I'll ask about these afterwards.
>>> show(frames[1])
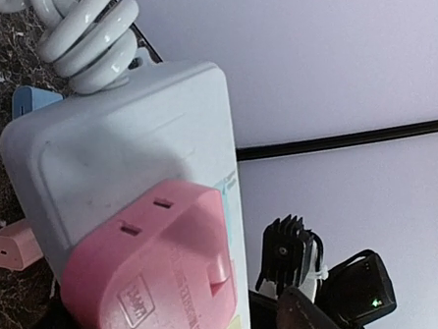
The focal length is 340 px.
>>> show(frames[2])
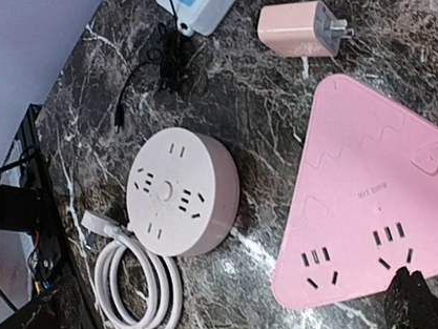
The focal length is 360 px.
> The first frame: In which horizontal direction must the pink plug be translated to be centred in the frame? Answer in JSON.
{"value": "right"}
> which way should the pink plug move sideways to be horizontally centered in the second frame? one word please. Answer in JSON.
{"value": "left"}
